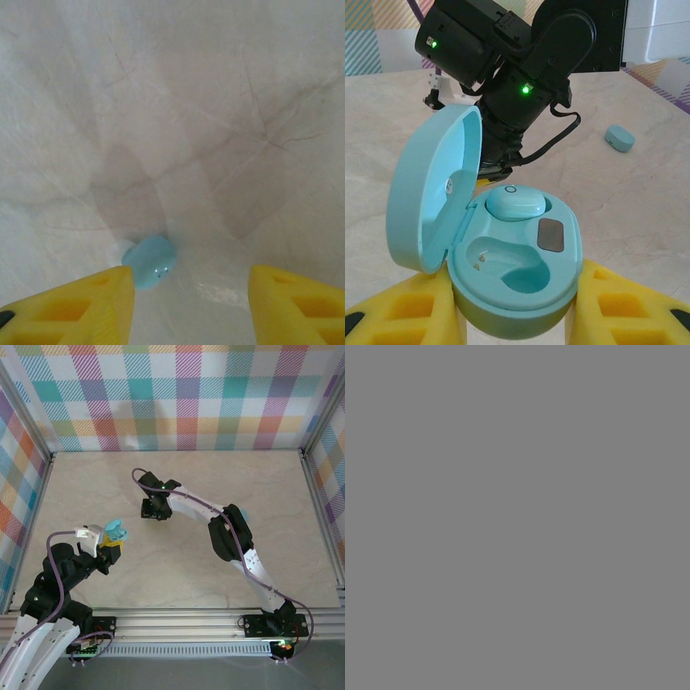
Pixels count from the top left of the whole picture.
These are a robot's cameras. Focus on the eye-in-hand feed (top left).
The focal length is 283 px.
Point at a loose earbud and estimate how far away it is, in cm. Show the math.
Position in the image: (148, 262)
Edge pixels: (139, 242), (162, 278)
Size in pixels = √((162 - 139)² + (278 - 242)²) = 43 px
True size ≈ 1.5 cm
Distance from the camera = focal length × true size / size in pixels = 283 × 1.5 / 43 = 9.9 cm
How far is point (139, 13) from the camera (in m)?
0.10
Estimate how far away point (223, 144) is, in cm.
9.5
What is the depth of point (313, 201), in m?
0.09
